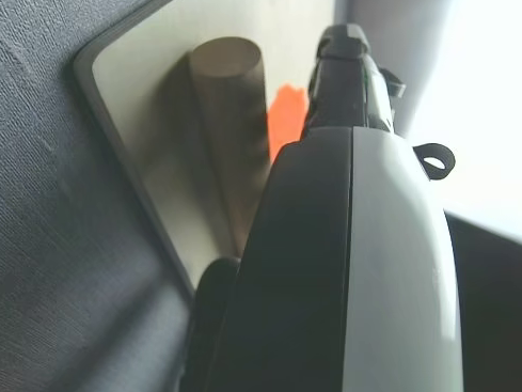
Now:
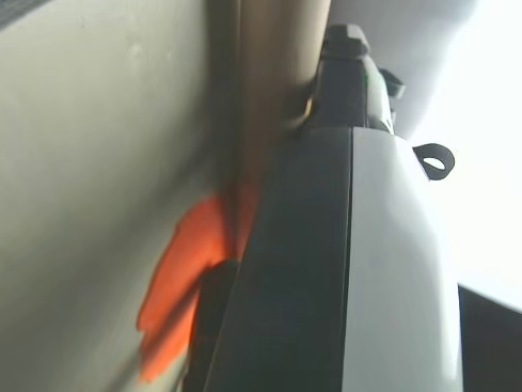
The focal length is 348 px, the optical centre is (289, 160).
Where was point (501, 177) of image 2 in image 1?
[506, 115]
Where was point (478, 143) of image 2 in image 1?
[483, 85]
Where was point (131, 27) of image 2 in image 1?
out of view
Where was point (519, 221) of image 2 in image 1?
out of view
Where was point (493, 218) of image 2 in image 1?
[507, 156]
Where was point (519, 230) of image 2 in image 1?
out of view
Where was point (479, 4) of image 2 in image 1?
out of view
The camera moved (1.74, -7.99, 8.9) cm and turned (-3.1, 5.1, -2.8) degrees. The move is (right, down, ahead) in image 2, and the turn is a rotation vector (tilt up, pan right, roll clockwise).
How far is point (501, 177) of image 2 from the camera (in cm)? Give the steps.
In image 1: (506, 115)
Lens distortion: small
Corrected for the turn = (506, 115) rotated by (3.1, -5.1, 2.8) degrees = (469, 108)
Shift in y = 108 - 177 = -69 px
Pixels from centre = 108 - 160 = -52 px
Depth = (focal length * move down - pixels from centre * move ahead) / shift = (348 * (-7.99) - (-52) * 8.9) / (-69) = (-2780.52 - (-462.8)) / (-69) = -2317.72 / (-69) = 33.6 cm
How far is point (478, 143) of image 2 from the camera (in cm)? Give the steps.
In image 1: (483, 85)
Lens distortion: small
Corrected for the turn = (483, 85) rotated by (3.1, -5.1, 2.8) degrees = (450, 77)
Shift in y = 77 - 143 = -66 px
Pixels from centre = 77 - 160 = -83 px
Depth = (focal length * move down - pixels from centre * move ahead) / shift = (348 * (-7.99) - (-83) * 8.9) / (-66) = (-2780.52 - (-738.7)) / (-66) = -2041.82 / (-66) = 30.9 cm
